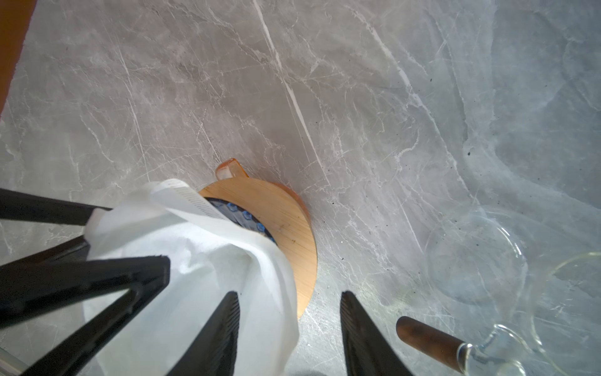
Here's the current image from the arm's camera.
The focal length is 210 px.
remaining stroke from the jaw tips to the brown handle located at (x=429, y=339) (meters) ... 0.040
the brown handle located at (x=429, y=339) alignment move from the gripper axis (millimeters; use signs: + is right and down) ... [116, 102]
